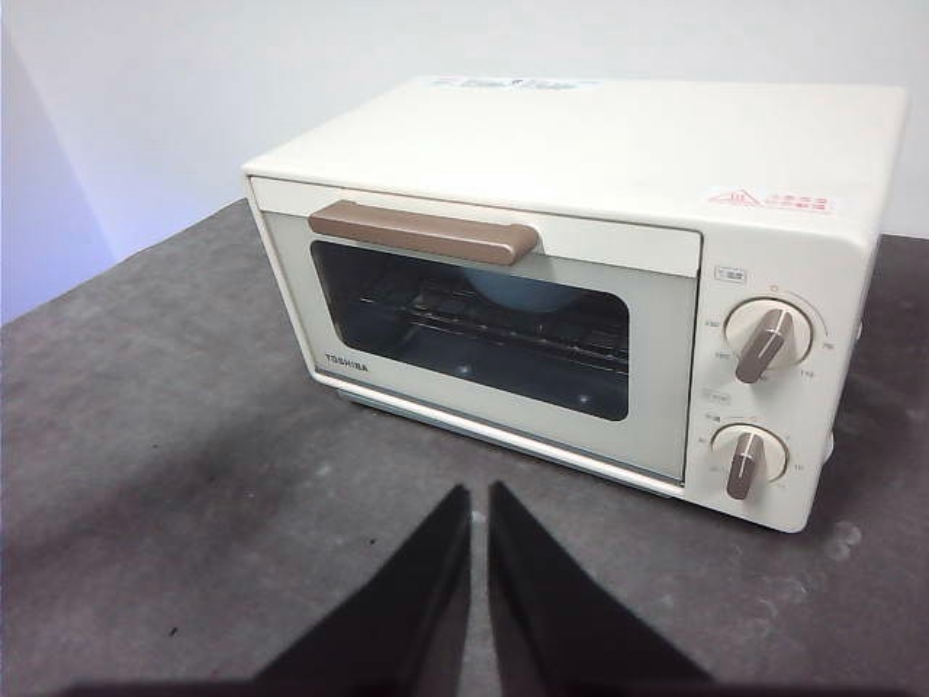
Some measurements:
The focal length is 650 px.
Query: If an object at the centre and the knob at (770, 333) were listed from left to right, would the knob be listed after or before the centre object?
Result: after
Query: If you average the pixel positions of the knob and the handle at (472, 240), is the result to the left or right of the knob?
Result: left
